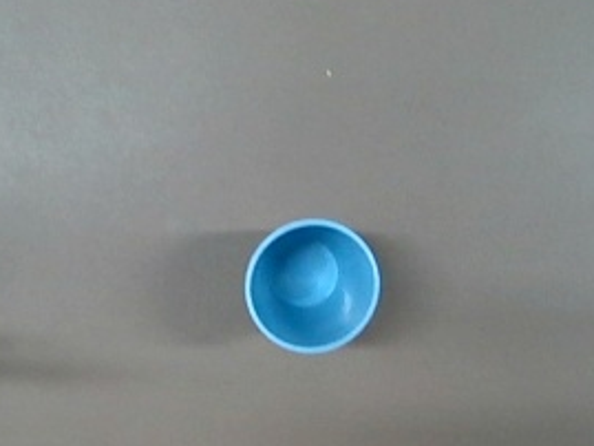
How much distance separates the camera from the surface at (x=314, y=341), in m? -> Its depth is about 0.556 metres.
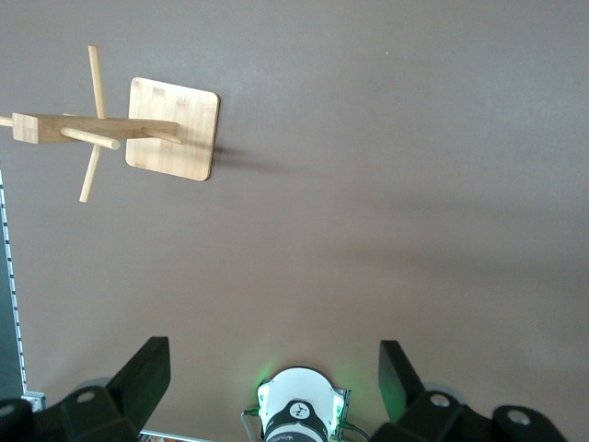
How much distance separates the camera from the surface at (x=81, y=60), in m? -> Its depth is about 0.644 metres.
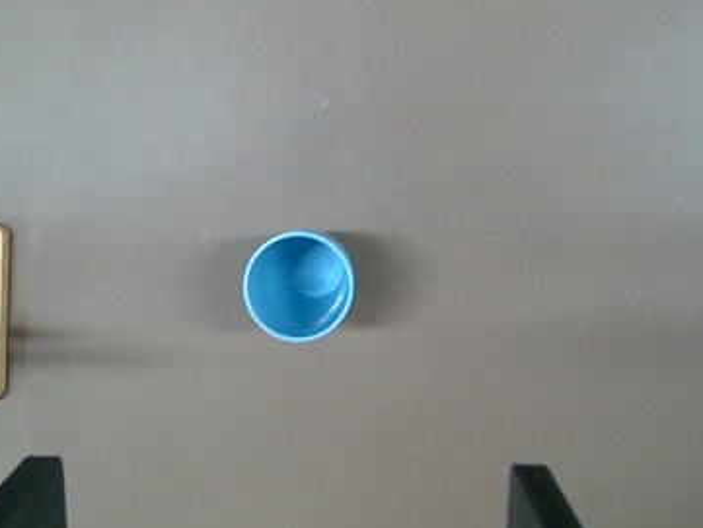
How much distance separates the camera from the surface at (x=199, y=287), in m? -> Its depth is about 0.653 metres.
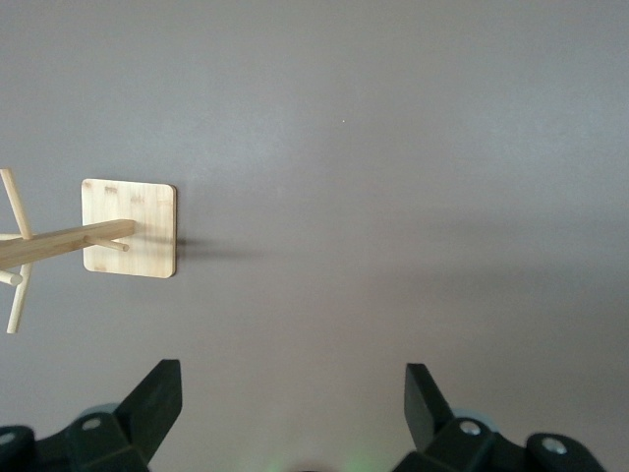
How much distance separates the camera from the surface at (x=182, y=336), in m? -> Its depth is about 0.684 metres.
